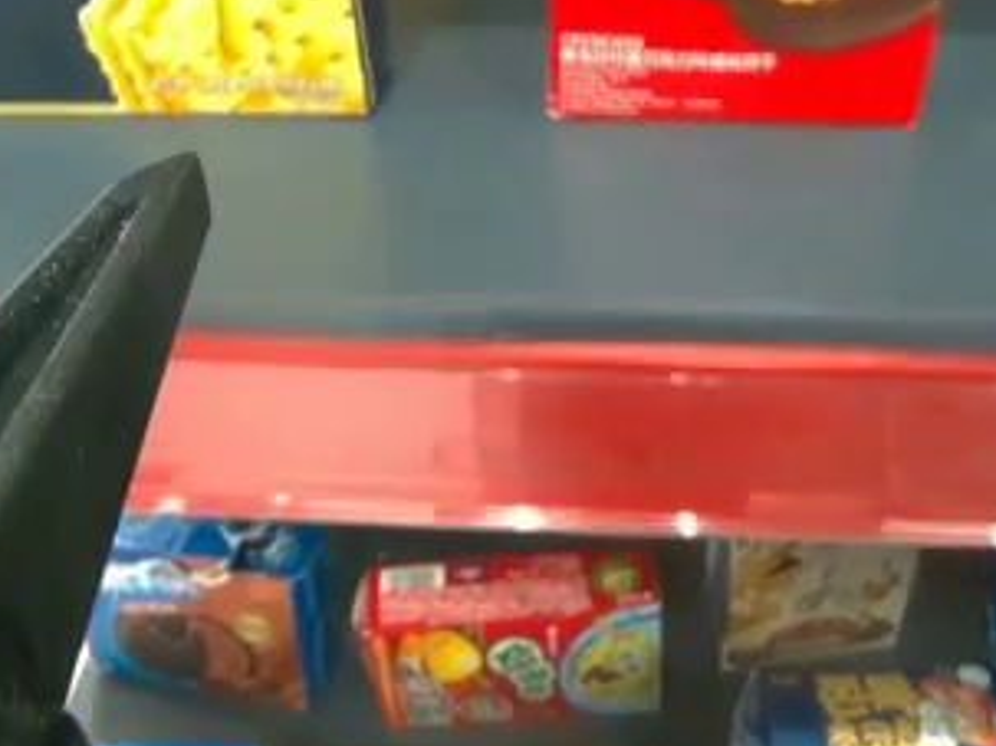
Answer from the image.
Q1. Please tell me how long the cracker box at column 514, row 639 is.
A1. 155 mm.

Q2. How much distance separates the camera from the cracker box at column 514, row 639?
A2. 553 mm.

